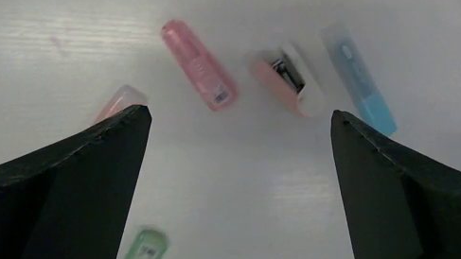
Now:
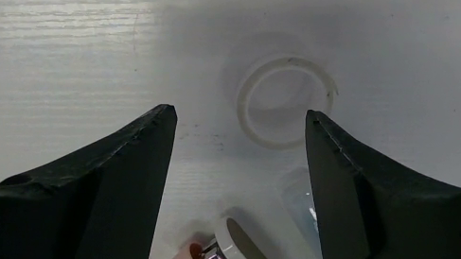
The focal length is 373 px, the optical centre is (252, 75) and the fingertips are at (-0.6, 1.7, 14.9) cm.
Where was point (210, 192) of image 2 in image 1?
[275, 29]
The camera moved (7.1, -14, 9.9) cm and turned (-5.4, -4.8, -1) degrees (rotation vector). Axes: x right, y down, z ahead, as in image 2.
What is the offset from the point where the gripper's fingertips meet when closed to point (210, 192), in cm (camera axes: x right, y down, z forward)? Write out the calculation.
Same point in image 1: (275, 29)
Lens distortion: small
With the camera's turn undone = (275, 29) rotated by (5.4, 4.8, 1) degrees = (308, -7)
Disparity in y = -7 - 192 = -199 px
Pixels from centre = -7 - 75 = -82 px
Depth = (focal length · move down - pixels from centre · move ahead) / disparity = (373 · (-14) - (-82) · 9.9) / (-199) = (-5222 - (-811.8)) / (-199) = -4410.2 / (-199) = 22.2 cm
Right of the camera = (x - centre x) · depth / focal length = (210 - 252) · 22.2 / 373 = -2.5 cm
Down from the camera = (y - centre y) · depth / focal length = (192 - 75) · 22.2 / 373 = 7.0 cm
From the fingertips = (right, down, depth) - fingertips = (-2.5, 7.0, 22.2) - (-0.6, 1.7, 14.9) = (-1.9, 5.3, 7.3) cm
Would the fingertips close on that exact spot? no
